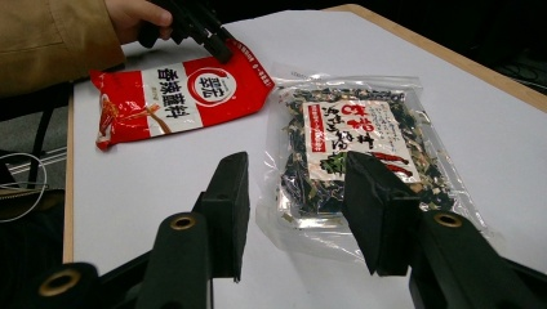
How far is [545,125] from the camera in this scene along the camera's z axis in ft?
1.021

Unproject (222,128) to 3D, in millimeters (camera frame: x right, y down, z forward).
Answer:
(-58, -30, 322)

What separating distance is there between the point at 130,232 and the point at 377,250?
0.727 ft

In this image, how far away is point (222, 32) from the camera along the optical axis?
41.1cm

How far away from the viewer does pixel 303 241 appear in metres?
0.210

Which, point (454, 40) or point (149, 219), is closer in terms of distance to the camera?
point (149, 219)

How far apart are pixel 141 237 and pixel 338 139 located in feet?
0.655

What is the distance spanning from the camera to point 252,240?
227mm

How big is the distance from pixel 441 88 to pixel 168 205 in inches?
14.22

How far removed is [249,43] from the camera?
468 mm

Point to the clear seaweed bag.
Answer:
(361,147)

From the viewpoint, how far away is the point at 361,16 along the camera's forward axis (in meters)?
0.566

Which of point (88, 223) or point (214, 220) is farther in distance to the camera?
point (88, 223)

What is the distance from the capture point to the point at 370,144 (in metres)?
0.275

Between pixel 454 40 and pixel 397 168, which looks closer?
pixel 397 168

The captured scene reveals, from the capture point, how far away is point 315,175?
24.8cm

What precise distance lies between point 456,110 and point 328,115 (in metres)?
0.159

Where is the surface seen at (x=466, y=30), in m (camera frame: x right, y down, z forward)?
(0.918, -0.592, 1.321)
